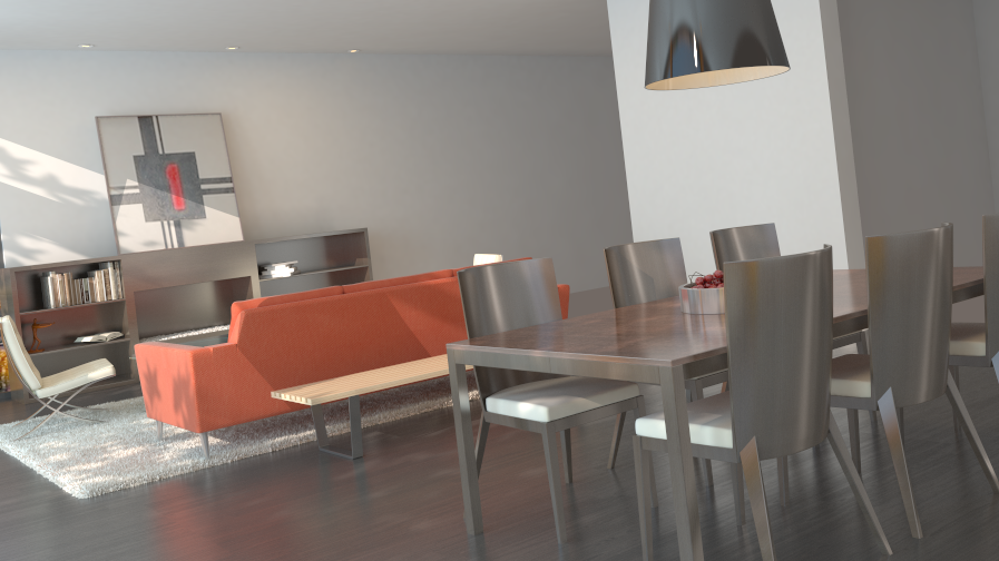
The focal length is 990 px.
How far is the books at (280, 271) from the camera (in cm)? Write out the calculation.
Opposite edges: (263, 271), (296, 271)
Physical size ≈ 34.2 cm
Size in the image = 296 − 263 = 33 px
Depth = focal length × physical size / size in the image = 990 × 34.2 / 33 = 1026.0 cm
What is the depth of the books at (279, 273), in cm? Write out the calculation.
Opposite edges: (259, 273), (298, 271)
Physical size ≈ 40.0 cm
Size in the image = √((298 − 259)² + (273 − 271)²) = 39 px
Depth = focal length × physical size / size in the image = 990 × 40.0 / 39 = 1015.4 cm
